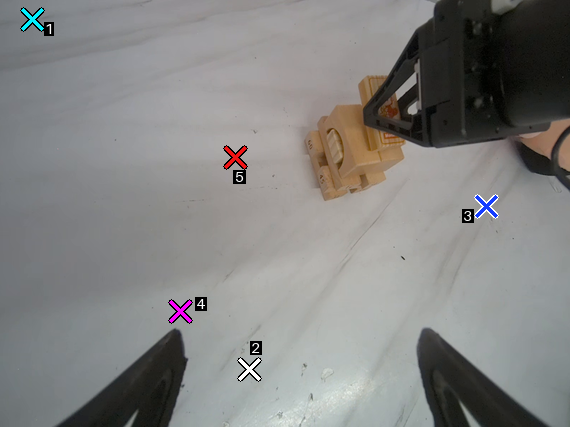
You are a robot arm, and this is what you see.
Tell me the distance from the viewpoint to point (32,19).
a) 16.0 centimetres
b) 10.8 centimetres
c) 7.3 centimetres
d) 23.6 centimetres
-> d) 23.6 centimetres
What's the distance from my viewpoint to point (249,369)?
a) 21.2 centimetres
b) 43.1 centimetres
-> a) 21.2 centimetres
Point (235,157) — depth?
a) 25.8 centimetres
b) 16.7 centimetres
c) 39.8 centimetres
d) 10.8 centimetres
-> a) 25.8 centimetres
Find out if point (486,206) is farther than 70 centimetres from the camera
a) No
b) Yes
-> a) No
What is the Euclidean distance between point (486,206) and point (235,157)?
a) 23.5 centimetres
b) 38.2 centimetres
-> b) 38.2 centimetres
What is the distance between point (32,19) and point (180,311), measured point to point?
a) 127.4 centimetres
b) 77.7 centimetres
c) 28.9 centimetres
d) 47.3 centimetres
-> c) 28.9 centimetres
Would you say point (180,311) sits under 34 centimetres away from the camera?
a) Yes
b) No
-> a) Yes
